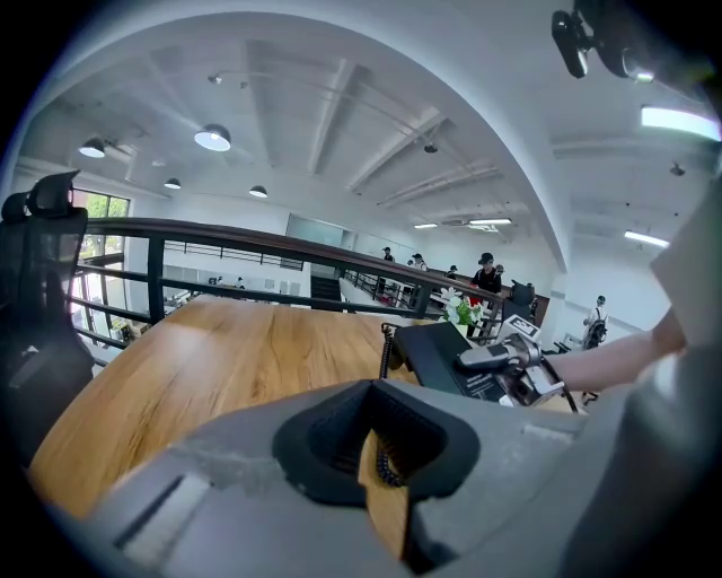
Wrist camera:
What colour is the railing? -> The railing is black with a brown top rail.
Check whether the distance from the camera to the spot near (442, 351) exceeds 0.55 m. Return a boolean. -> false
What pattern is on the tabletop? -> Wood grain.
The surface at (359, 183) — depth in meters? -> roughly 4.33 m
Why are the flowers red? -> They're white, not red.
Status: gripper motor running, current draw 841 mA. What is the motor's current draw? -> The motor is drawing 841 mA.
